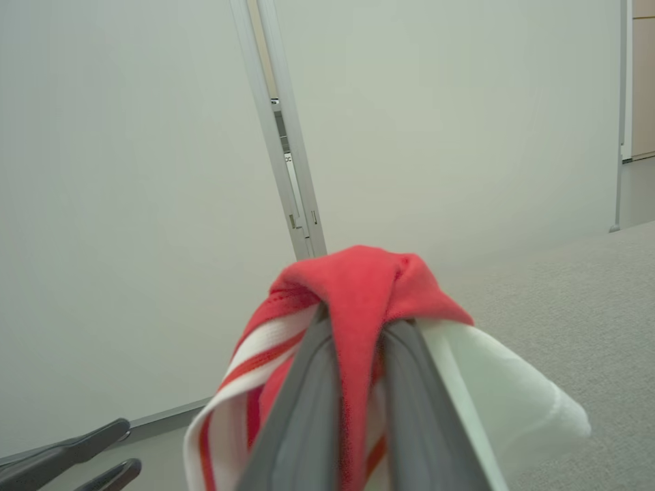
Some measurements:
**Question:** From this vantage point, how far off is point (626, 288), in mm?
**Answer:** 425 mm.

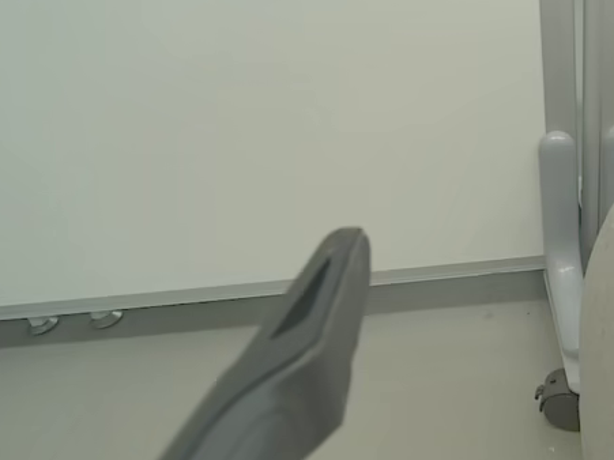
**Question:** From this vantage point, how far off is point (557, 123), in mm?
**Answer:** 643 mm.

